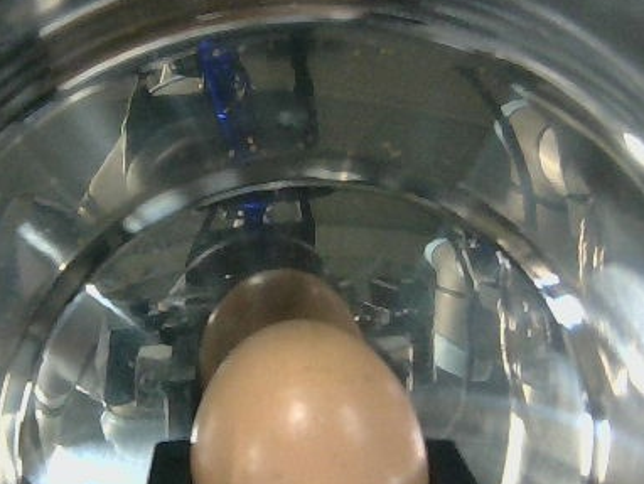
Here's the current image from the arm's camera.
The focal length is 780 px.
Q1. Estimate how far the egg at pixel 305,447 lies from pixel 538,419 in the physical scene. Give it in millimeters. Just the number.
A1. 87

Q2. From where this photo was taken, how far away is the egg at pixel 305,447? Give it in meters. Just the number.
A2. 0.130

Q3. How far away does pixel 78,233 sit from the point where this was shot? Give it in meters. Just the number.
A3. 0.169

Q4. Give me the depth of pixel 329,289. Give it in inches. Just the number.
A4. 7.1

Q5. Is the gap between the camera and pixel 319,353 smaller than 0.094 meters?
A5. Nope

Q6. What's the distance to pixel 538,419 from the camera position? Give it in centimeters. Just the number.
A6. 19.7

